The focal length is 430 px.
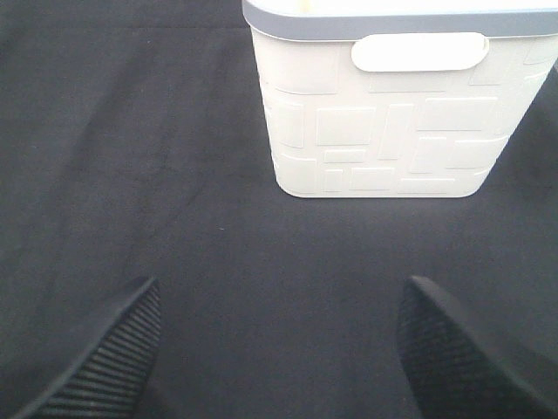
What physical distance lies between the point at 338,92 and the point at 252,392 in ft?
0.82

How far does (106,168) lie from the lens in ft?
1.72

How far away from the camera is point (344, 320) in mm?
388

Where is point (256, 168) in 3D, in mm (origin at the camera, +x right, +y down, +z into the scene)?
(-27, -32, 520)

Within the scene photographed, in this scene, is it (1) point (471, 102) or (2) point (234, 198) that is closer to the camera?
(1) point (471, 102)

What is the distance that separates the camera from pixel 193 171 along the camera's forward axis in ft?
1.70

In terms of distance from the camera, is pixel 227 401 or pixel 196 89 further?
pixel 196 89

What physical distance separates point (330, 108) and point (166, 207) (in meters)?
0.22

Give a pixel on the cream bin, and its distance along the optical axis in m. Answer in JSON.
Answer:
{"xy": [393, 113], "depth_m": 0.372}

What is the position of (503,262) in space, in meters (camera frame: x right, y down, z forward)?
(0.215, 0.065, 0.423)

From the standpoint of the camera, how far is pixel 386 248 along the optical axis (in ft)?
1.44

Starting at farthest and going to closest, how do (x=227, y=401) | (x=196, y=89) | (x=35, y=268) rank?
1. (x=196, y=89)
2. (x=35, y=268)
3. (x=227, y=401)

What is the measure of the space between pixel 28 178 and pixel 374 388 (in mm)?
443

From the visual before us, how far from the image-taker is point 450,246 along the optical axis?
0.44 metres

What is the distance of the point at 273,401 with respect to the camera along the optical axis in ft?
1.14

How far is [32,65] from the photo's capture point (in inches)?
26.72

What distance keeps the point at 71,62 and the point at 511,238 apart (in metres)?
0.65

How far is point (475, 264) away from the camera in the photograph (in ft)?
1.38
